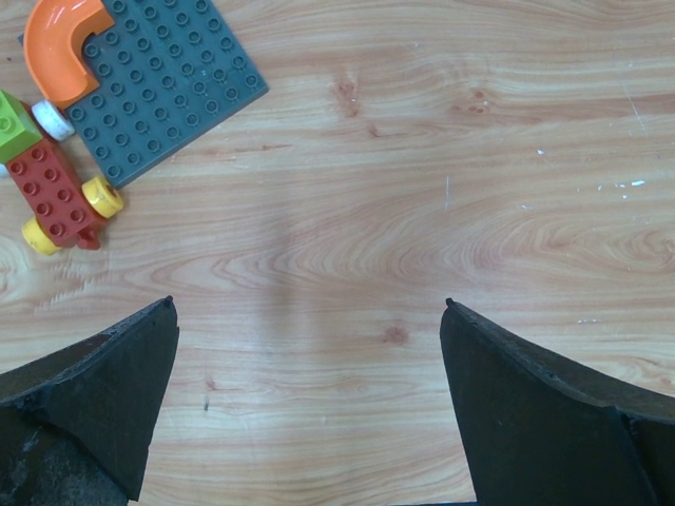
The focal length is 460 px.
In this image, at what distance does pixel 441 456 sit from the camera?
31.2cm

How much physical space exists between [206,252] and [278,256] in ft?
0.167

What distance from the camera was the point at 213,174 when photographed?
316mm

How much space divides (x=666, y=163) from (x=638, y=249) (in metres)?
0.063

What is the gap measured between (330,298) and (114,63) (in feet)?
0.727

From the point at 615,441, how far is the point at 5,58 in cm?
40.9

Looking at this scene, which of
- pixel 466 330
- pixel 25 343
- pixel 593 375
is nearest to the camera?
pixel 593 375

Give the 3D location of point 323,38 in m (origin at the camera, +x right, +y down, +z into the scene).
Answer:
(-0.011, -0.152, 0.323)

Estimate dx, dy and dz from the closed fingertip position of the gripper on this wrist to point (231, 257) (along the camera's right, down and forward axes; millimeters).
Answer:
(-64, -15, 165)

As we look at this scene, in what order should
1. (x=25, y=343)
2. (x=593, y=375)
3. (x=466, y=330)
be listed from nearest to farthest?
(x=593, y=375) < (x=466, y=330) < (x=25, y=343)

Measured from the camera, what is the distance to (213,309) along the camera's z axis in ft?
1.022

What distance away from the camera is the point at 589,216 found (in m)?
0.324

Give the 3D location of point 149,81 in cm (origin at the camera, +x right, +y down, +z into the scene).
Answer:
(-13.0, -11.8, 30.8)

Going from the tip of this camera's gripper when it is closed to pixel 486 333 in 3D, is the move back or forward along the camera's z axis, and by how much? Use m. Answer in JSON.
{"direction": "back", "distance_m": 0.034}

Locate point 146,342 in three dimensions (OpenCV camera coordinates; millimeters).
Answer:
(-51, 24, 117)

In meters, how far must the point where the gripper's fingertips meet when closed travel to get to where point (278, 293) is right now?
0.168

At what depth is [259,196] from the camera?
316 millimetres

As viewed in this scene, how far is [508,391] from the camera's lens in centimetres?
10.0

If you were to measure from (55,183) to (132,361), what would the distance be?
0.232m

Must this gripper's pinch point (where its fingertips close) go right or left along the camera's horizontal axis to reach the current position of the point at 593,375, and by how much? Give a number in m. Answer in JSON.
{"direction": "right", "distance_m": 0.060}

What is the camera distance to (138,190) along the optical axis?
1.029 feet

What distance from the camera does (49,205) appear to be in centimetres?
28.0

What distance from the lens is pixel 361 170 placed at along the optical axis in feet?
1.049

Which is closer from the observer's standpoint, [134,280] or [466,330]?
[466,330]

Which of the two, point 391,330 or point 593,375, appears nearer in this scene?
point 593,375

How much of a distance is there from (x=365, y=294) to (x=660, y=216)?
212 millimetres

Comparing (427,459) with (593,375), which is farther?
(427,459)
